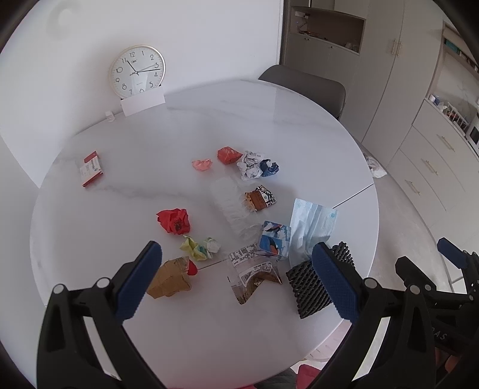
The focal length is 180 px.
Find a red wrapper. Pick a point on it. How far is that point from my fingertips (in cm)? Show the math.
Where the fingertips would meet: at (236, 243), depth ~ 13.1 cm
Red wrapper: at (173, 220), depth ~ 32.2 cm
Forward = object depth - fingertip depth = 32.2 - 13.1 = 19.1 cm
Right of the fingertips ~ -11.5 cm
Down from the fingertips ~ 1.3 cm
Total distance = sqrt(forward**2 + right**2 + down**2) = sqrt(19.1**2 + (-11.5)**2 + 1.3**2) = 22.3 cm
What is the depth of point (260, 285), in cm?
29.4
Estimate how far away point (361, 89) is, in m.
1.313
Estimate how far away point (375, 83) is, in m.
1.125
